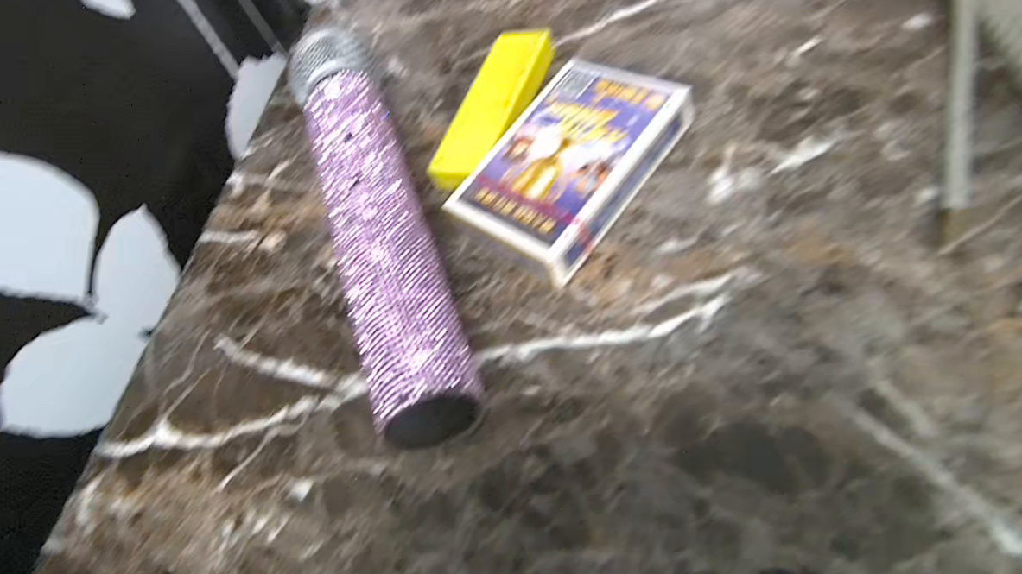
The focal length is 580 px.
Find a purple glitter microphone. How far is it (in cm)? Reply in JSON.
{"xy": [409, 332], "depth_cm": 19.5}
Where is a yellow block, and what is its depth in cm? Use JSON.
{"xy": [517, 62], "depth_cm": 29.0}
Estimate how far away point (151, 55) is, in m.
0.39
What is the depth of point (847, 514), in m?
0.15
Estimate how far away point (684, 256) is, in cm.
20.9
